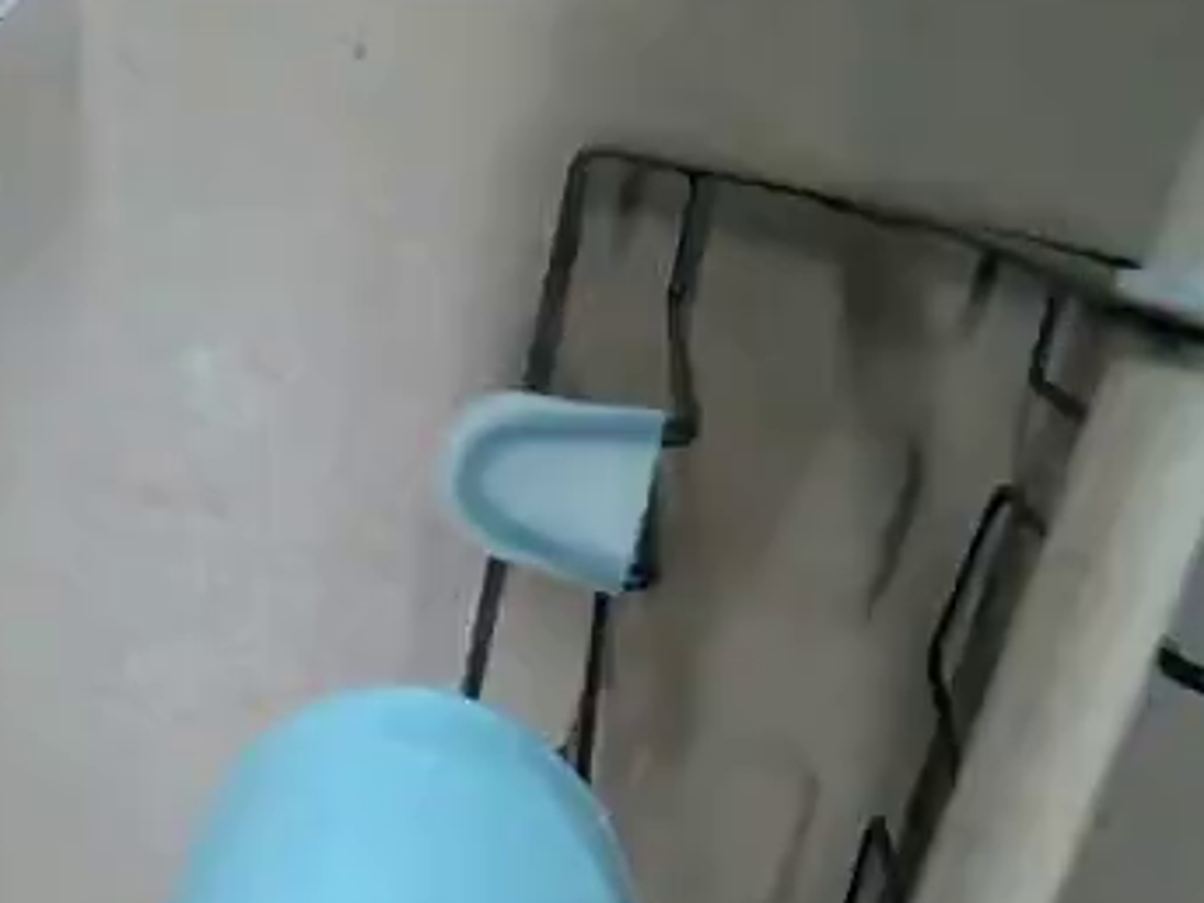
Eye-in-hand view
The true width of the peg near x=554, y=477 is 24 mm.
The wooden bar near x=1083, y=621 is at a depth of 126 mm.
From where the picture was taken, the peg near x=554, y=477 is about 153 mm away.
